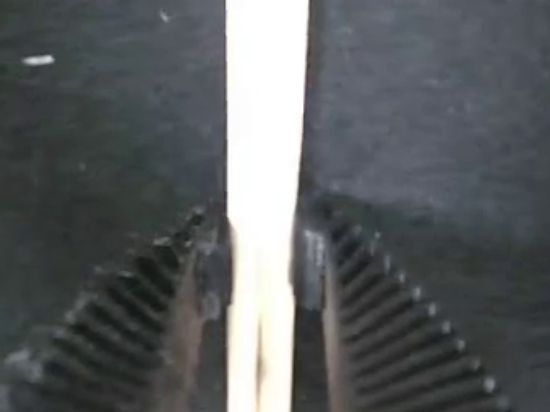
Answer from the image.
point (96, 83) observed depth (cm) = 10.3
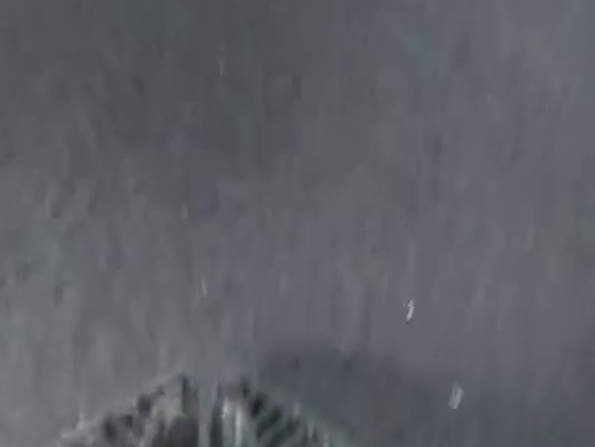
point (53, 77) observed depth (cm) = 15.4
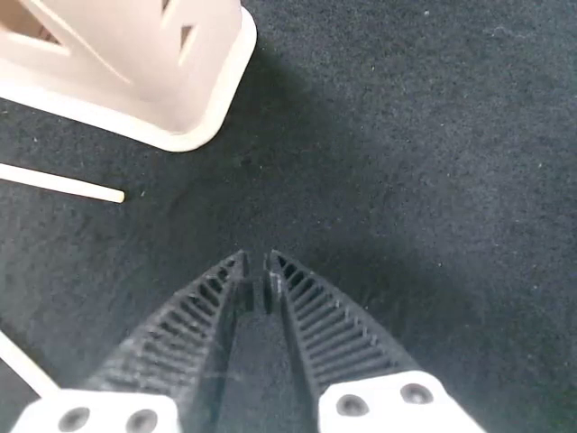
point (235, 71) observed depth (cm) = 17.5
